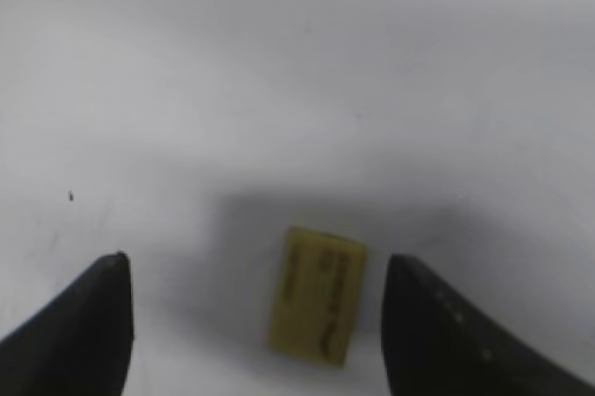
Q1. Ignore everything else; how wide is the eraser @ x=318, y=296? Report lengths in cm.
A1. 2.2 cm.

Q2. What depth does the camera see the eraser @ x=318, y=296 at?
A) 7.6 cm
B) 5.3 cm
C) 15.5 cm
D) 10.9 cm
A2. C) 15.5 cm

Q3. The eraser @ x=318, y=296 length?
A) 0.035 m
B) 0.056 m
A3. A) 0.035 m

